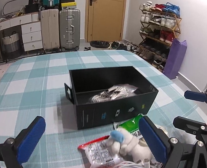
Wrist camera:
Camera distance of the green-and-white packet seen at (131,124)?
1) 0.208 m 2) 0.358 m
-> 1)
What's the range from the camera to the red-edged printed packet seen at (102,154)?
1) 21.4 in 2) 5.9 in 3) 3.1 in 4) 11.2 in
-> 2)
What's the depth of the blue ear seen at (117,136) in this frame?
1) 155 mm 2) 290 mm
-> 1)
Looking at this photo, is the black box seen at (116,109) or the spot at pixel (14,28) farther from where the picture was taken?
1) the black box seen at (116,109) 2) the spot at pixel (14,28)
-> 2)
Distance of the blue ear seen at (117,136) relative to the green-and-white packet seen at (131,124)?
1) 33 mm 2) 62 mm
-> 2)
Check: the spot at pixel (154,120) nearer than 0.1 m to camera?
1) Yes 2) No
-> 2)
